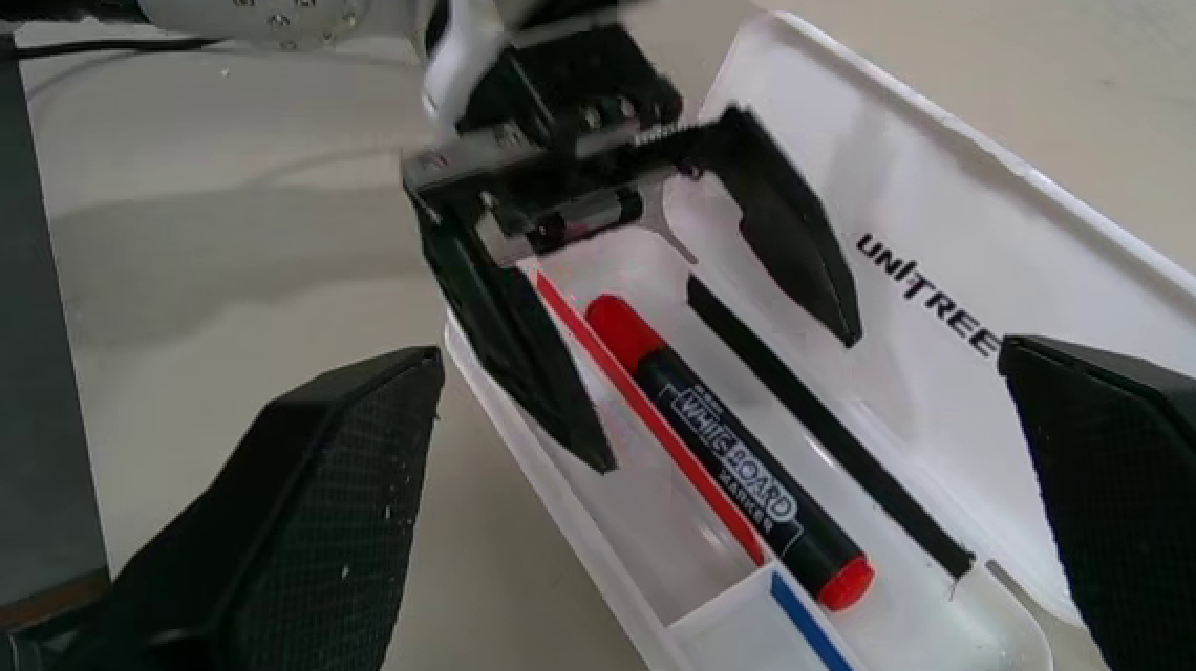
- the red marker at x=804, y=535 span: 121 millimeters
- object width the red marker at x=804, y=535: 15 millimeters
